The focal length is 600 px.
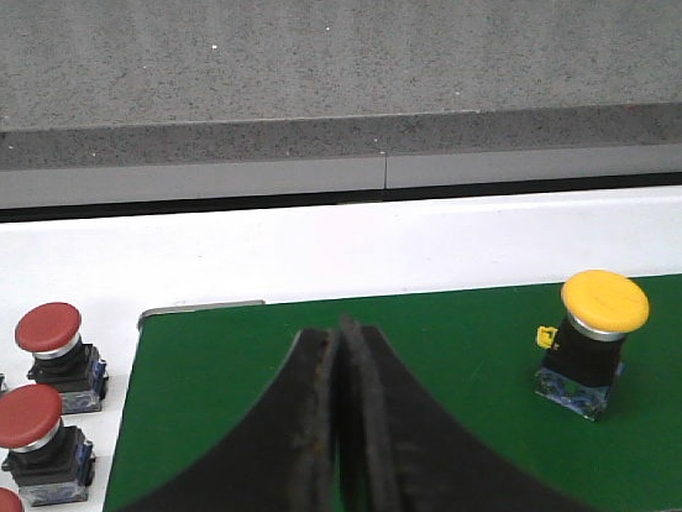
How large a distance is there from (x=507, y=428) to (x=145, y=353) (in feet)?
0.680

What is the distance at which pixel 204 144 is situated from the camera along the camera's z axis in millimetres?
515

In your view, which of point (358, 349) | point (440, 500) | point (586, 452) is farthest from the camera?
point (586, 452)

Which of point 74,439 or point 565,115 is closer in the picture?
point 74,439

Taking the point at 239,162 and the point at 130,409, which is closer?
the point at 130,409

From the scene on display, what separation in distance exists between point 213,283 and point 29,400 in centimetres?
18.5

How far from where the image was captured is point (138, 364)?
1.162 ft

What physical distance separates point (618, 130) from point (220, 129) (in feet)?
1.135

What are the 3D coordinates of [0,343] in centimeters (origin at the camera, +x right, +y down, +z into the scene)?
(-25.2, 6.4, 45.3)

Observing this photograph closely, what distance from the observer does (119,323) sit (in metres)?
0.465

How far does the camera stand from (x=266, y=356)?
0.356 m

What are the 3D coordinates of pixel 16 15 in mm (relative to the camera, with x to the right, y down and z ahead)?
(-369, -273, 679)

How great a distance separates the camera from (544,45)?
602mm

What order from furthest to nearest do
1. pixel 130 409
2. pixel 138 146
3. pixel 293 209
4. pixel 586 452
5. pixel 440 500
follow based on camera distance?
pixel 293 209 → pixel 138 146 → pixel 130 409 → pixel 586 452 → pixel 440 500

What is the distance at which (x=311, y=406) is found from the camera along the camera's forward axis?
0.283 ft

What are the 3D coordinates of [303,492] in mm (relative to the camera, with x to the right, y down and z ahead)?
(-4, 24, 64)

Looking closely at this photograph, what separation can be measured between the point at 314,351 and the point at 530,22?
63.2 centimetres

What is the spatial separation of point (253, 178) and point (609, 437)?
0.361 meters

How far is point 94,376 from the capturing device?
0.400m

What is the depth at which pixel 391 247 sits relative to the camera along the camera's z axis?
0.525 m

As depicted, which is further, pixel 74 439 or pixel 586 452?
pixel 74 439

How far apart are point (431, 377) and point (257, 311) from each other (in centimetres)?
11.5

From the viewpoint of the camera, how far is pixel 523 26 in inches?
25.07
